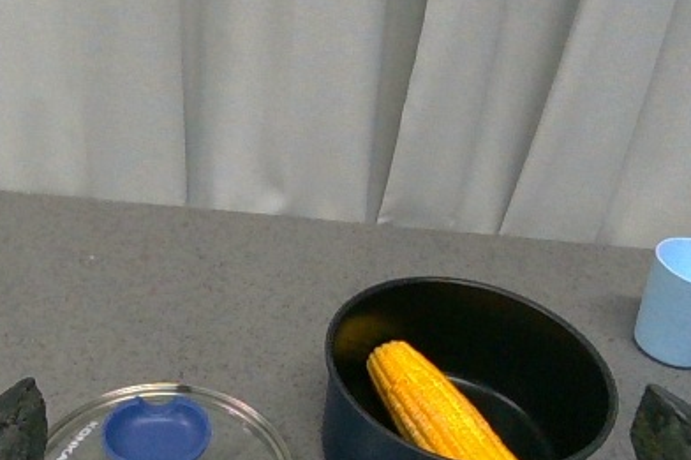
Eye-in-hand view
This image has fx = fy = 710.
Seen from the wrist camera, the corn at (436,416) is offset from the fingertips by 9 cm to the right.
To line the gripper up with the corn at (436,416) in its own frame, it must move 21 cm down.
